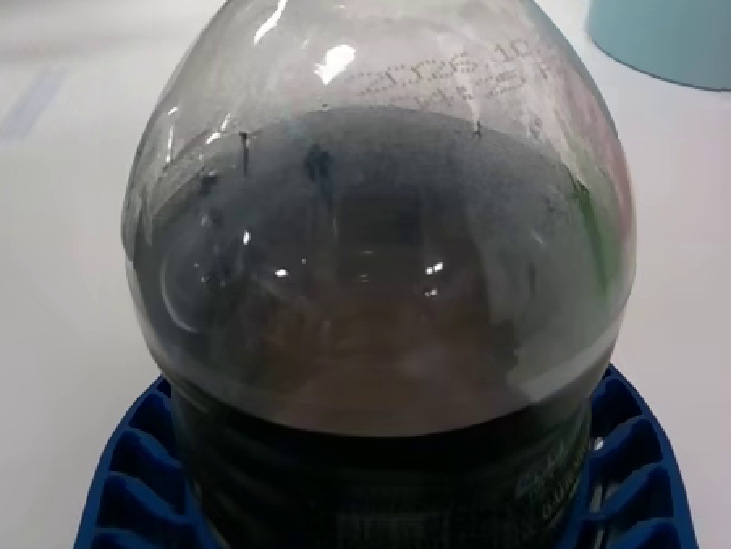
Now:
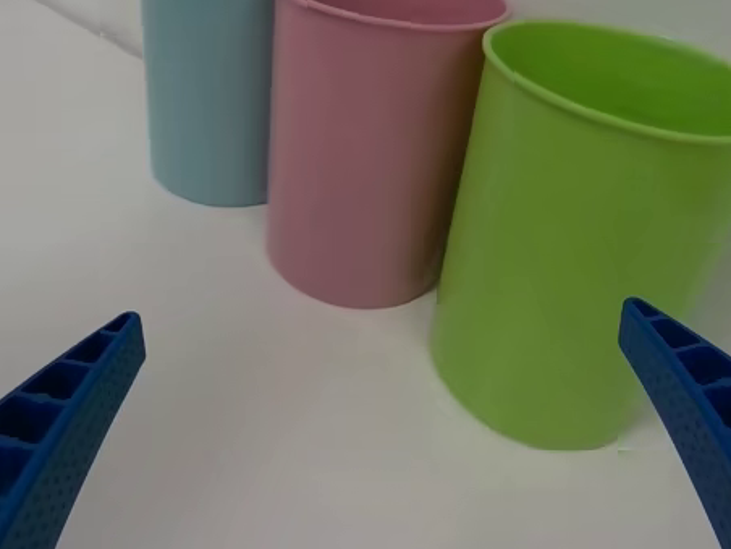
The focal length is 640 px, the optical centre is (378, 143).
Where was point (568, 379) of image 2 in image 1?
out of view
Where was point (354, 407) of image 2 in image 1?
out of view
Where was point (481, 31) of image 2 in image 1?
out of view
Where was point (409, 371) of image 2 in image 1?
out of view
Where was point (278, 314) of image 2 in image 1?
out of view
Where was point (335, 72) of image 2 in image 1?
out of view
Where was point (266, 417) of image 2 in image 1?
out of view
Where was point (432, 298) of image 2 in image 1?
out of view
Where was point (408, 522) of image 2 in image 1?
out of view
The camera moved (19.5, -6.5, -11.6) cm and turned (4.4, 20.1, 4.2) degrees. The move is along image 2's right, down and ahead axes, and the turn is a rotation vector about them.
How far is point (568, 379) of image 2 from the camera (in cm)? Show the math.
In image 1: out of view, so can't triangulate
Depth: about 35.4 cm
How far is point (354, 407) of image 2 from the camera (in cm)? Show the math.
In image 1: out of view, so can't triangulate
Depth: about 39.3 cm
